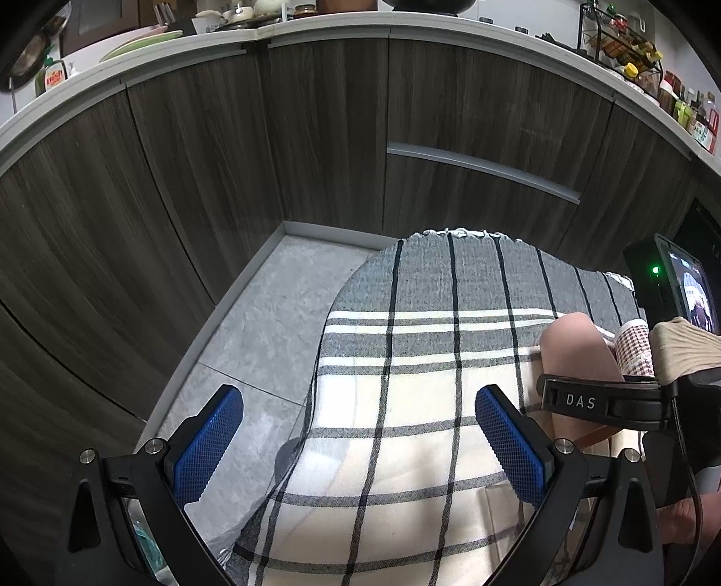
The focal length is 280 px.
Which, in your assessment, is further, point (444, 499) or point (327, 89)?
point (327, 89)

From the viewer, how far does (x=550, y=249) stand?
76.5cm

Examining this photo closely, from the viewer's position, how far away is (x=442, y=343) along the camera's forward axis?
0.242 metres

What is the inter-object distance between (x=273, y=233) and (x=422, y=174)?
0.582 metres

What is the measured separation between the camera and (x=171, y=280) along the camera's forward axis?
1.869 feet

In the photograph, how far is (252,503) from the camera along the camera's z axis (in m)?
0.502

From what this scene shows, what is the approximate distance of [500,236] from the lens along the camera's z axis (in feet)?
1.149

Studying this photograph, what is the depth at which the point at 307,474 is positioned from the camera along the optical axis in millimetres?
168

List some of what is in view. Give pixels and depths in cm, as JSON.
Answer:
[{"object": "round table", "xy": [408, 362], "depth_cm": 23.0}]

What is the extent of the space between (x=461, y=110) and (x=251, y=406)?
37.65 inches

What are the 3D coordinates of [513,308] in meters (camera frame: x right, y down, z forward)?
(0.163, 0.015, 0.268)

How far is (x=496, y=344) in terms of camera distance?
0.789ft

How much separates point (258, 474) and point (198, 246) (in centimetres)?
60.0

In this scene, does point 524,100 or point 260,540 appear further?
point 524,100

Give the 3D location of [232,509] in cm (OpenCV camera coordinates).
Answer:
(-31.7, 52.7, 48.5)

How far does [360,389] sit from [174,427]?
2.380ft

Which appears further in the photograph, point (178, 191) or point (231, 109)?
point (231, 109)

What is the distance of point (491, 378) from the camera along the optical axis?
21.7 cm
